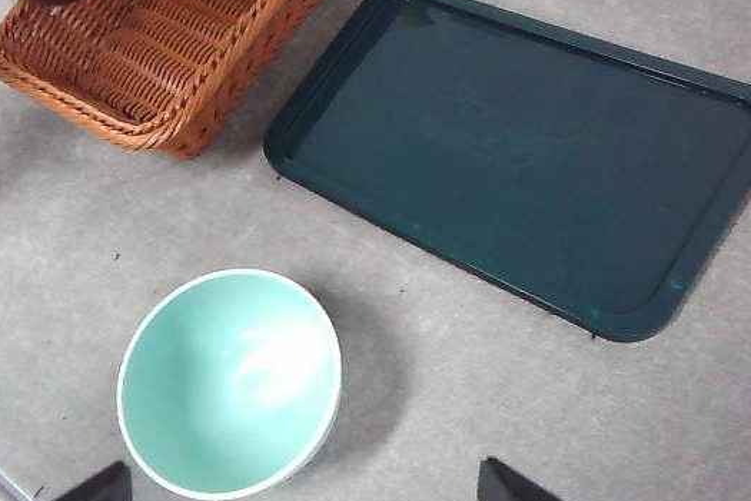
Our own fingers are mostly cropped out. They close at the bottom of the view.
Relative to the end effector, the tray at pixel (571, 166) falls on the right.
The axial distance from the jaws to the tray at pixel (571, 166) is 27 cm.
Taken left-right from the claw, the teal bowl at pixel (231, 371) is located 4 cm to the left.
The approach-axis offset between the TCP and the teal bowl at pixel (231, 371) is 24 cm.
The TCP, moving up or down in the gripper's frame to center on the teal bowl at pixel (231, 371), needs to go 9 cm down.
